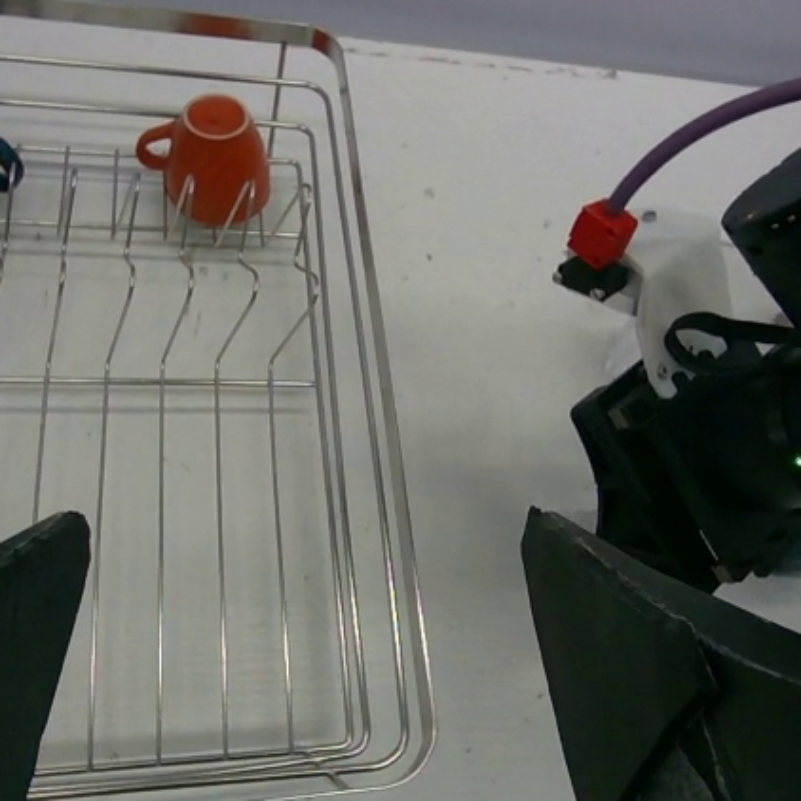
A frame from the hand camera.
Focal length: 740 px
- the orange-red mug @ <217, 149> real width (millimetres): 68
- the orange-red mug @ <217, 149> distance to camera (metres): 0.414
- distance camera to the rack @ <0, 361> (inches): 16.6
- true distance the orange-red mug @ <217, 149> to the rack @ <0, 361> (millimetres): 172
